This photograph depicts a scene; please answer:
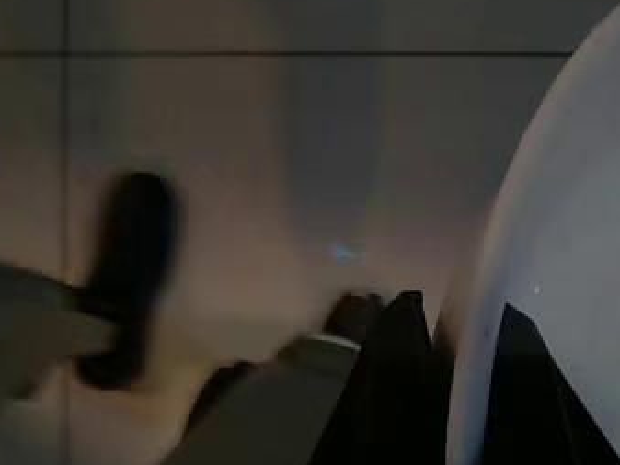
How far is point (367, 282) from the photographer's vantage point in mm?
654

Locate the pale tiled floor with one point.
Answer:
(201,146)

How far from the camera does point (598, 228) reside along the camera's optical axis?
12.0cm

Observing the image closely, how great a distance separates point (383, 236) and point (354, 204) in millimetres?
38

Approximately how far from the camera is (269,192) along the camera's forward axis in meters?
0.661

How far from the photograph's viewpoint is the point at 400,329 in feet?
0.267

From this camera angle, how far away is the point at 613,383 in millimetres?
123

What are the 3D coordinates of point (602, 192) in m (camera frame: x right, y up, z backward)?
(0.048, 0.007, -0.117)

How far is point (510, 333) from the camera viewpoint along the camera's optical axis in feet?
0.270

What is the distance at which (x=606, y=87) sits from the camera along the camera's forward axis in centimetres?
10.3

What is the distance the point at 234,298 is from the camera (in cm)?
66.5

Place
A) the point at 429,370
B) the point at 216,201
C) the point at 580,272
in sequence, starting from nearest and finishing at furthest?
the point at 429,370 → the point at 580,272 → the point at 216,201

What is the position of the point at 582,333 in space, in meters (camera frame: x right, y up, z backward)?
(0.045, -0.017, -0.120)

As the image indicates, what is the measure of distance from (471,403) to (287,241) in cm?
58.6

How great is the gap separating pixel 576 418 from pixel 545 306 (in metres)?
0.042

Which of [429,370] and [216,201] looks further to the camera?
[216,201]

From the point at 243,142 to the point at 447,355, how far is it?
1.961 ft

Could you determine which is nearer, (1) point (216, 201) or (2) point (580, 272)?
(2) point (580, 272)
